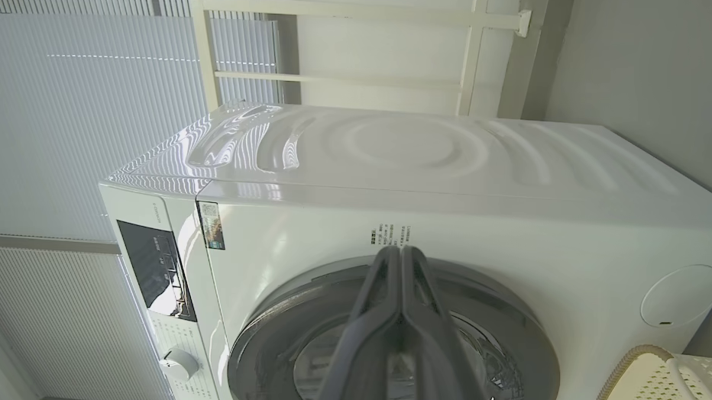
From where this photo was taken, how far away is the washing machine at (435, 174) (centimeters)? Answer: 51.8 cm.
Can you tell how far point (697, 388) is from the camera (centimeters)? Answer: 36.3 cm.
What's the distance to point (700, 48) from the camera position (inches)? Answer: 21.8 in.
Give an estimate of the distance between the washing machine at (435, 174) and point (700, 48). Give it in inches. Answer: 19.2 in.
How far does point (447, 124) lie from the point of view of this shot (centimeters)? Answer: 75.3 cm.
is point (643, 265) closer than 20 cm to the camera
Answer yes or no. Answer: No.
